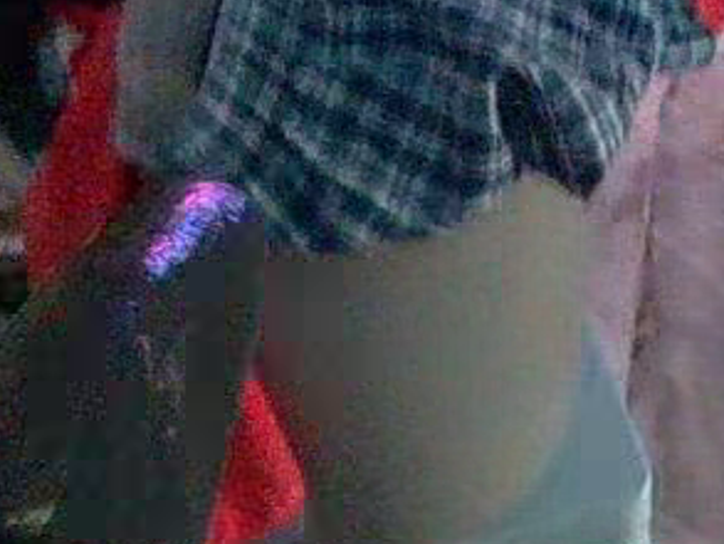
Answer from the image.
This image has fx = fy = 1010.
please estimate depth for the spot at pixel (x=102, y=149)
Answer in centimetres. 38.5 centimetres
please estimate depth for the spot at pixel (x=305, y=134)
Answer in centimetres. 33.1 centimetres
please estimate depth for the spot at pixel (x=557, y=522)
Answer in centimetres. 61.5 centimetres
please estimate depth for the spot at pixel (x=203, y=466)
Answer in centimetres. 8.9 centimetres
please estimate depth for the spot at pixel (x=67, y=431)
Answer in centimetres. 6.6 centimetres
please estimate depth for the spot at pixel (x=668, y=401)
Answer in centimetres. 98.4 centimetres
